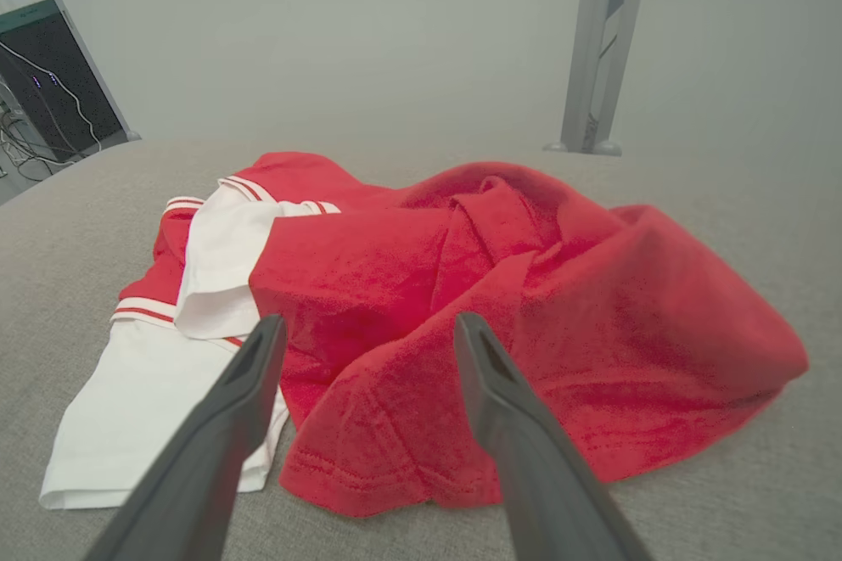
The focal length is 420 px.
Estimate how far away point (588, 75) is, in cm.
57.0
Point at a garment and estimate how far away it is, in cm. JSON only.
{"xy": [656, 354], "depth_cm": 14.7}
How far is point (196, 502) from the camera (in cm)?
6.1
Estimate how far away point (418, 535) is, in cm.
16.3
